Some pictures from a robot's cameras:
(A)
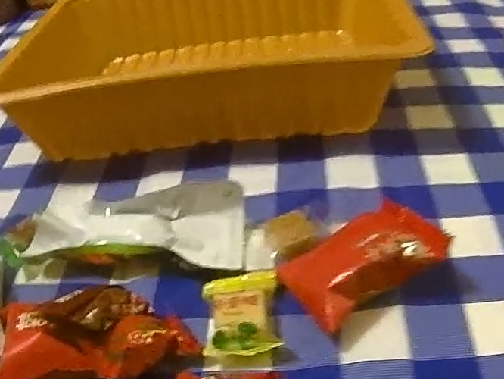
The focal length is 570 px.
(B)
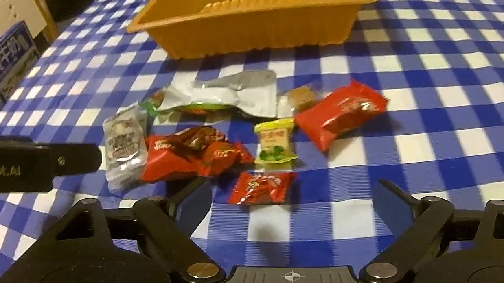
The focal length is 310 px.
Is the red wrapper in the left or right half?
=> right
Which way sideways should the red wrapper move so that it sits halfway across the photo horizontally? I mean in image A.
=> left
